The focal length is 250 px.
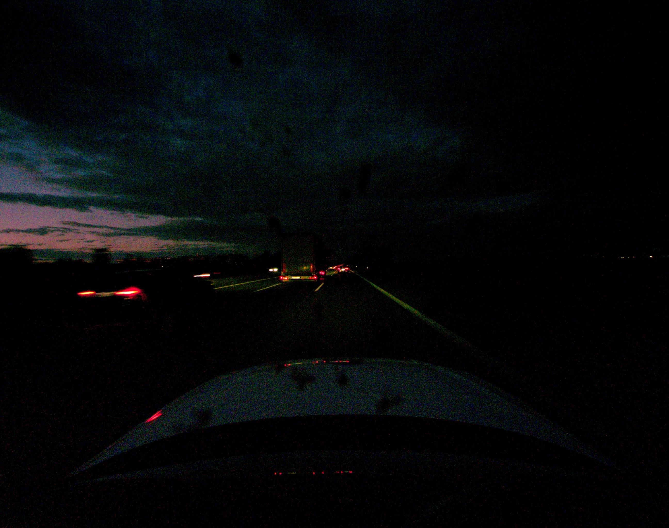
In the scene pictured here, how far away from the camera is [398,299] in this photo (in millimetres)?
10560

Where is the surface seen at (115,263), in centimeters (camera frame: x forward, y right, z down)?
(3767, -3369, 18)

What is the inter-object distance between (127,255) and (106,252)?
915 cm

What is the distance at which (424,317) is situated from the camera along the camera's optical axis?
7043mm

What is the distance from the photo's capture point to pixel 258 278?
27.9 metres

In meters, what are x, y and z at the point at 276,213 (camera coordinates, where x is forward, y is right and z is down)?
(17.26, -4.33, -3.38)

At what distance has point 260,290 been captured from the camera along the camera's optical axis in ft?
51.3

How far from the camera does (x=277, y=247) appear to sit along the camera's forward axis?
17.4 meters

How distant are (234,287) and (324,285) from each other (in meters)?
6.39

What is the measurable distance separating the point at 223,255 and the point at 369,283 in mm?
62468

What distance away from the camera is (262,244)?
17468 mm

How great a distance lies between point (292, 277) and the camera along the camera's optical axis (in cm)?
1773

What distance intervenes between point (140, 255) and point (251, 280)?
30.2 meters

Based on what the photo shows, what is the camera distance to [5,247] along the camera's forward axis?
25.6 meters

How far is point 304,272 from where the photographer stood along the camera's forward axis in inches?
693

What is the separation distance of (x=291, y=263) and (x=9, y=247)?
3190 centimetres

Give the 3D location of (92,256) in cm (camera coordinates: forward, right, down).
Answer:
(3189, -3144, -71)
